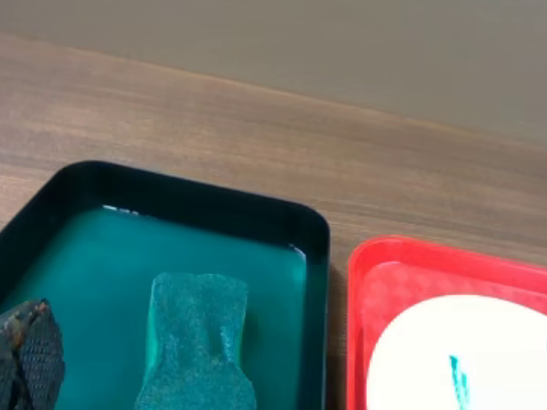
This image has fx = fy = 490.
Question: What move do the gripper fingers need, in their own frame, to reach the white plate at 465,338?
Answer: 104 millimeters to the right, 178 millimeters down and 163 millimeters forward

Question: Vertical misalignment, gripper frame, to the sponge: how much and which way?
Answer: 126 millimeters down

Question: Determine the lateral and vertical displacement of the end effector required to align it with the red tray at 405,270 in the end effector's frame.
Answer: 75 millimeters to the right and 174 millimeters down

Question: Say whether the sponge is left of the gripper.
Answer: yes

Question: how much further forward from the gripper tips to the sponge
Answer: 84 millimeters

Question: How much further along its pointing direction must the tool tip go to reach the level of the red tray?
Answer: 226 millimeters

